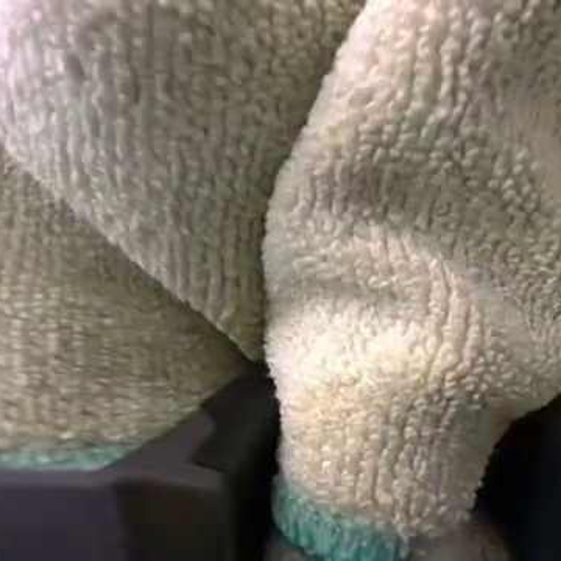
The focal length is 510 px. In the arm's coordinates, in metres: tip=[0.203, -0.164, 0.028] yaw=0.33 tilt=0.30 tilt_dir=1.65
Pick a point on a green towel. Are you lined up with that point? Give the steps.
Green towel: pixel (388, 454)
Where the gripper would land: (391, 372)
Gap right in the image ~ -0.007 m
Gap up in the image ~ 0.000 m
Image right, in the arm's axes = (cos(yaw), sin(yaw)) = (cos(0.33), sin(0.33)) = (0.946, 0.324)
Image up, in the arm's axes = (-sin(yaw), cos(yaw)) = (-0.324, 0.946)
Move = gap right * image right + gap up * image up = -0.007 * (0.946, 0.324) + 0.000 * (-0.324, 0.946) = (-0.007, -0.002) m
Target = tip + move = (0.203, -0.164) + (-0.007, -0.002) = (0.196, -0.166) m
Length of the move = sqrt((-0.007)**2 + (-0.002)**2) = 0.007 m
Lined up (within 0.02 m)? 0.007 < 0.02, so yes
